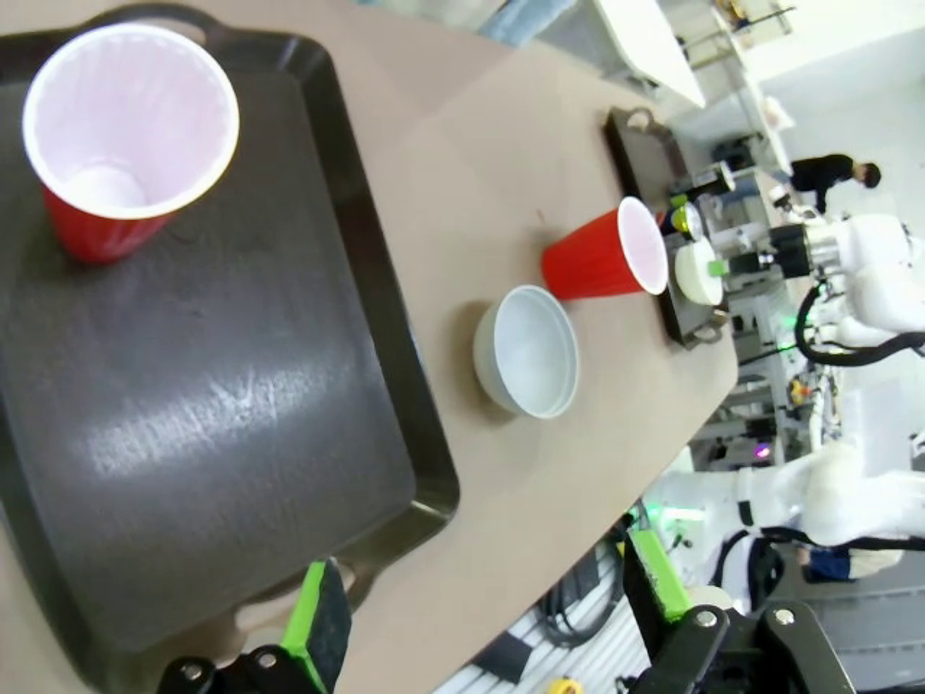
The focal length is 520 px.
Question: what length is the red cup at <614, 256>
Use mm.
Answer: 121

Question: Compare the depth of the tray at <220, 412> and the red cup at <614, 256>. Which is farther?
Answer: red cup

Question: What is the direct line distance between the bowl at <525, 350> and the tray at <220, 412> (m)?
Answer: 0.276

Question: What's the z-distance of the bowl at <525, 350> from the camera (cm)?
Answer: 47.4

